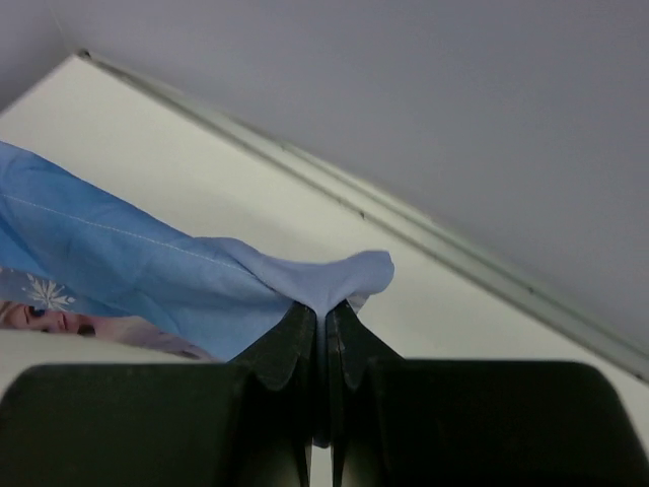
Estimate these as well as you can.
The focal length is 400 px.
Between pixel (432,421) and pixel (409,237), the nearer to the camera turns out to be pixel (432,421).
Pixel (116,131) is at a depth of 55.6 cm.
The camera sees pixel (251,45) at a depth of 41.8 cm.
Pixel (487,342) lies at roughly 47.0 cm from the camera.
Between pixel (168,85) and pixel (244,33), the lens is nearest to pixel (244,33).
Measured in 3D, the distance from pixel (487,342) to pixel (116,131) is 56.3 cm.
